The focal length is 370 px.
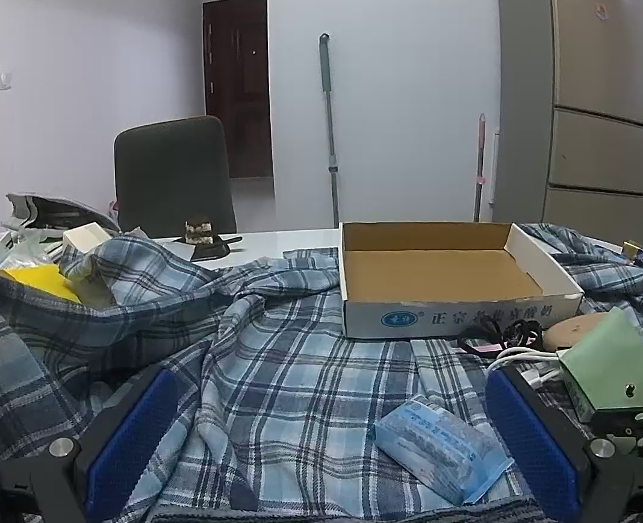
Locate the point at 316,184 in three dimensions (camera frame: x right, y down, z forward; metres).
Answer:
(-0.022, -0.323, 1.541)

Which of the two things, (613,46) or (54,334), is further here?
(613,46)

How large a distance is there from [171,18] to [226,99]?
121.0 centimetres

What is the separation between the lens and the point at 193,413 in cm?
22.7

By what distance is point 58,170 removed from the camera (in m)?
1.648

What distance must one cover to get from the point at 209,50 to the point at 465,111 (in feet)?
11.157

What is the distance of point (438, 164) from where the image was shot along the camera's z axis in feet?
4.832

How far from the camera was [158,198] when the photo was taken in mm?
1053

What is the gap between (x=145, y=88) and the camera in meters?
2.543

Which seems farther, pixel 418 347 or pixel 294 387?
pixel 418 347

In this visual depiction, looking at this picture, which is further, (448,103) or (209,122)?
(448,103)

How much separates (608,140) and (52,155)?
2.524 meters

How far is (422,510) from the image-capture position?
0.165m

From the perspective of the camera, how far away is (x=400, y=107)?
1.388 metres

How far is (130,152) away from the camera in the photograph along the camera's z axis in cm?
94.7

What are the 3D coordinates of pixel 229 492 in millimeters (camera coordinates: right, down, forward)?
(-50, 124, 168)

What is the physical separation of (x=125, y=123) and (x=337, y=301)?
2645 mm
